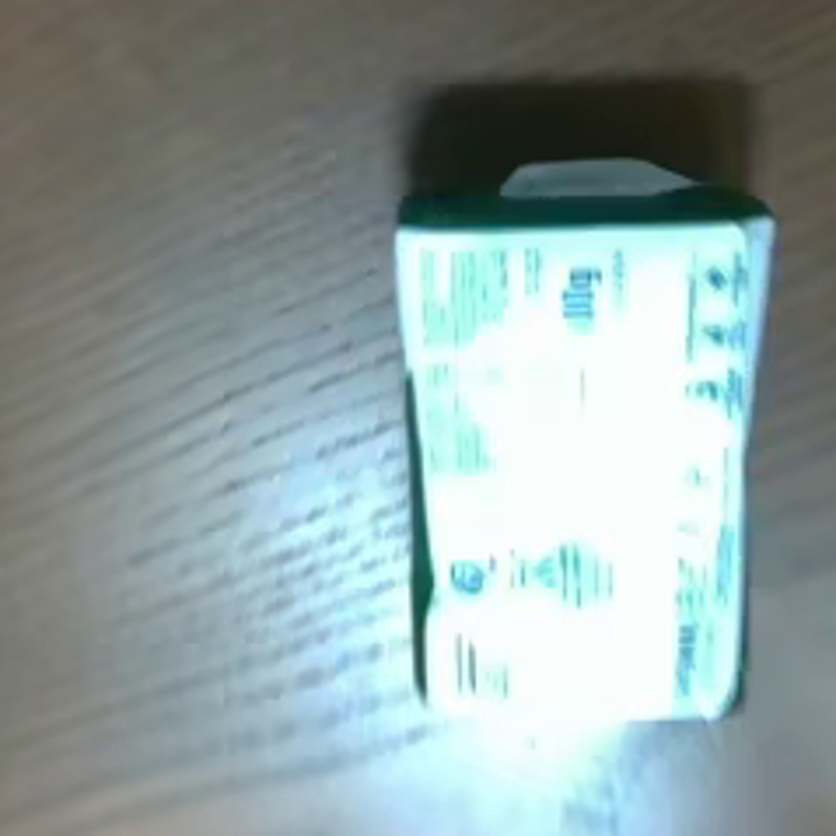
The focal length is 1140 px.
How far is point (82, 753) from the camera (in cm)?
22.9
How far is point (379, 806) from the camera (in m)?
0.230
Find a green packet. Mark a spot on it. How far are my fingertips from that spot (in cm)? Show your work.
Where the fingertips would meet: at (435, 677), depth ≈ 9.5 cm
Green packet: at (582, 278), depth ≈ 16.6 cm
Forward = object depth - fingertip depth = 16.6 - 9.5 = 7.1 cm
Right of the fingertips ≈ 2.1 cm
Down from the fingertips ≈ -3.2 cm
Straight-line distance = √(forward² + right² + down²) = √(7.1² + 2.1² + (-3.2)²) = 8.1 cm
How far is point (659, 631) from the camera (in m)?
0.181
